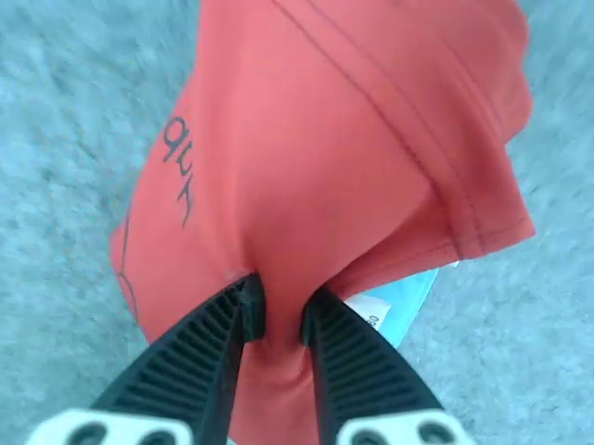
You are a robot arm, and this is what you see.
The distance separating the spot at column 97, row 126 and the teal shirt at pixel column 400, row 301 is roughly 181 millimeters.
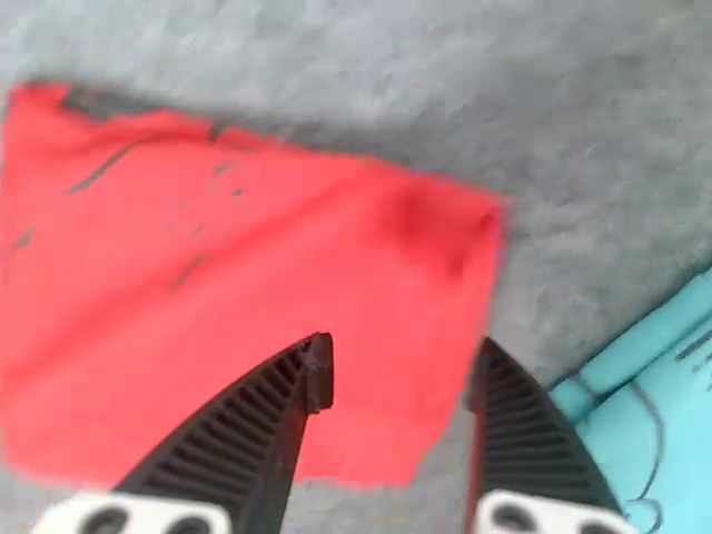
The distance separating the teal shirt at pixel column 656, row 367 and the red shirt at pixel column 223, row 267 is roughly 170 millimeters.
